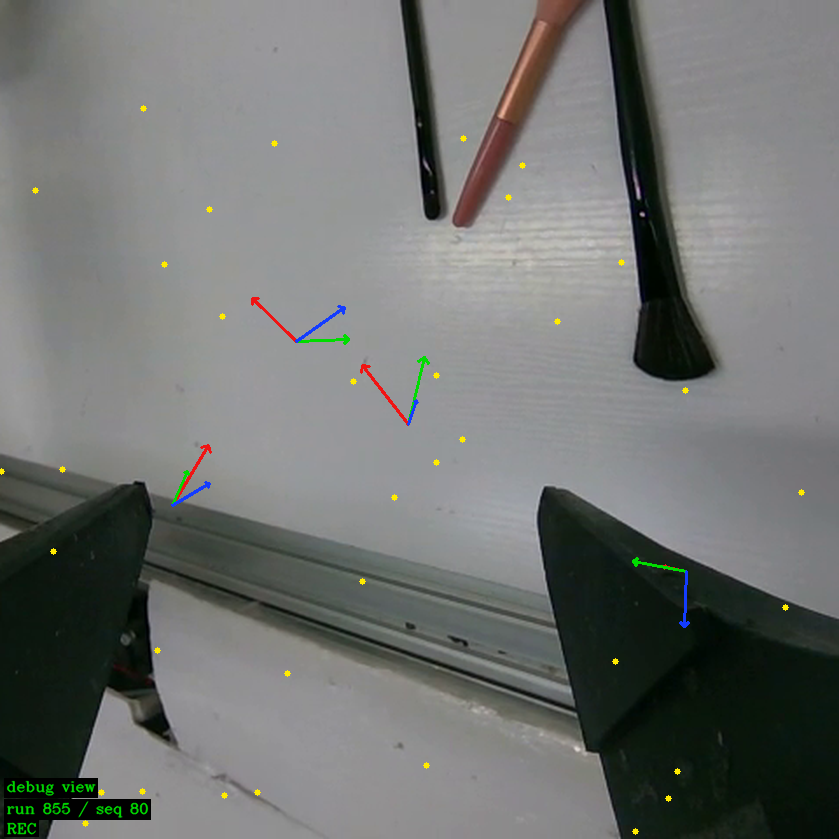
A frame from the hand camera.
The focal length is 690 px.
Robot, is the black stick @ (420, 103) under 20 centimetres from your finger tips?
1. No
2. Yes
1
